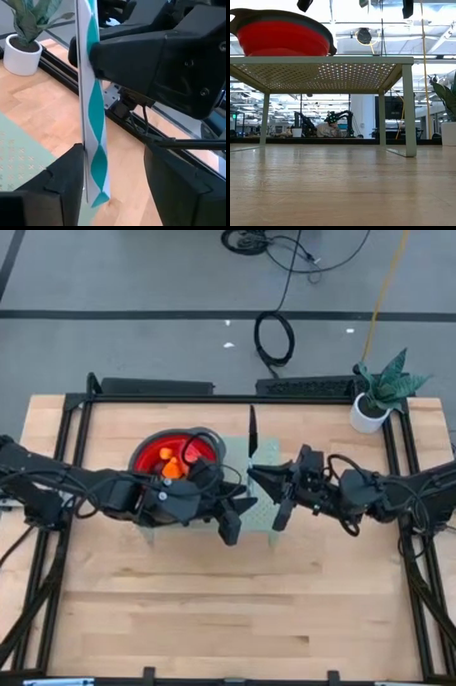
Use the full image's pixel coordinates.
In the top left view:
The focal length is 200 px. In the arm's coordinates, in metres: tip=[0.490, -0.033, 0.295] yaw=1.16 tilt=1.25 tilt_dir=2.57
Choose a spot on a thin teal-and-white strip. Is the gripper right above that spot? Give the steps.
Thin teal-and-white strip: pixel (93, 113)
Spot straight below the gripper: (110, 154)
Gap right in the picture ≈ -0.019 m
Gap up in the picture ≈ 0.005 m
Picture right, in the arm's axes = (cos(yaw), sin(yaw)) = (cos(1.16), sin(1.16)) = (0.399, 0.917)
Picture up, in the arm's axes = (-sin(yaw), cos(yaw)) = (-0.917, 0.399)
Move = gap right * picture right + gap up * picture up = -0.019 * (0.399, 0.917) + 0.005 * (-0.917, 0.399) = (-0.012, -0.015) m
Goal = tip + move = (0.490, -0.033) + (-0.012, -0.015) = (0.478, -0.048) m
Length of the move = sqrt((-0.012)^2 + (-0.015)^2) = 0.019 m
Lined up (within 0.02 m)? 0.019 < 0.02, so yes
